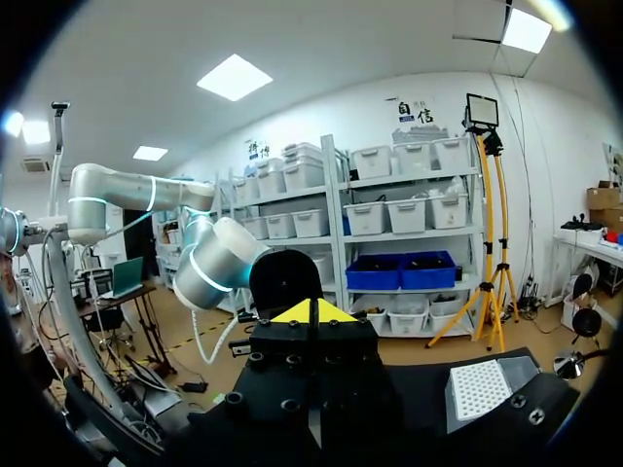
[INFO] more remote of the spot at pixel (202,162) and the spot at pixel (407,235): the spot at pixel (202,162)
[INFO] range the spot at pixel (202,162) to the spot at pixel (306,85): 237 cm
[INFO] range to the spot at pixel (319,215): 173 cm
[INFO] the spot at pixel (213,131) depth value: 271 cm
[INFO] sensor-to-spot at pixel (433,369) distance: 32 cm
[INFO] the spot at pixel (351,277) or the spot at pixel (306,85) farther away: the spot at pixel (306,85)
